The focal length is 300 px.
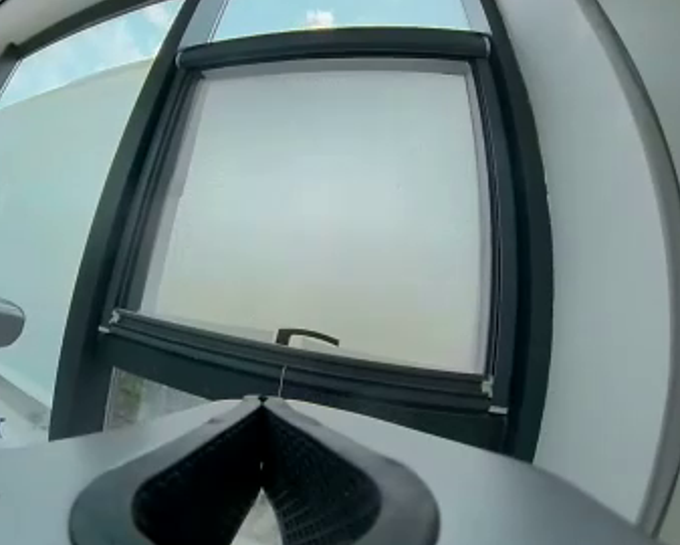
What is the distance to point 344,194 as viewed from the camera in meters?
0.628

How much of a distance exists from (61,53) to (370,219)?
1.742 meters

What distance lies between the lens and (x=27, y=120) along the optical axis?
0.798m

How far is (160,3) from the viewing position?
0.830m

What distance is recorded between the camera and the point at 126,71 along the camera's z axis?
0.745 metres

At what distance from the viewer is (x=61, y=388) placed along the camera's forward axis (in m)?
0.488

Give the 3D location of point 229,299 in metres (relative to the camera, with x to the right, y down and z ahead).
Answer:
(-0.226, 0.059, 0.598)

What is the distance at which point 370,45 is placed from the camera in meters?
0.644

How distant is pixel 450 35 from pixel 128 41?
1.149m

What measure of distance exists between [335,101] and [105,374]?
33.55 inches

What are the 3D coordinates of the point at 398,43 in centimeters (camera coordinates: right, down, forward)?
(16.7, -54.1, 63.6)

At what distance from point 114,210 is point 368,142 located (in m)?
0.602

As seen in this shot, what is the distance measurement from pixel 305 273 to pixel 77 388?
0.576m

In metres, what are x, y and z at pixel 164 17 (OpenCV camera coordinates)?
(-0.618, -0.989, 0.804)

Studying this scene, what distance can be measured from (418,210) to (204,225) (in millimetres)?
462

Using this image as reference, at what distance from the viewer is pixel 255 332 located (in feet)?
1.912

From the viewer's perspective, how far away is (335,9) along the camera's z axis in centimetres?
76.0

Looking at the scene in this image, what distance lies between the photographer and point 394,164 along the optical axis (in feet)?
2.076
